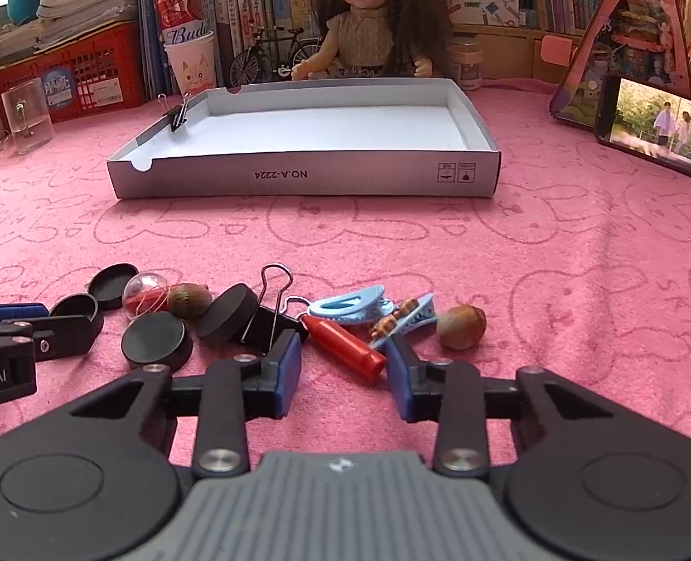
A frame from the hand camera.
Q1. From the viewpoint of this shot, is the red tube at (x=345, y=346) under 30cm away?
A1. Yep

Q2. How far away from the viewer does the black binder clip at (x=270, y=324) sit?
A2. Estimated at 17.8cm.

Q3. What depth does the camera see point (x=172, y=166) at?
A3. It's roughly 28.1cm from the lens.

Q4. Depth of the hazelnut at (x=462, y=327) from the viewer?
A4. It's 17.3cm away.

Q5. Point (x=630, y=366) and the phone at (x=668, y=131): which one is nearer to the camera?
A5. Point (x=630, y=366), I think.

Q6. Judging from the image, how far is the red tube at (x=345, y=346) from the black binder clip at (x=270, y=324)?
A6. Estimated: 3.4cm.

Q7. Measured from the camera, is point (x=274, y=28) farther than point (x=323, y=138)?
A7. Yep

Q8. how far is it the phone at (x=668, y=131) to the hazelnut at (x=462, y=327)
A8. Around 35.3cm.

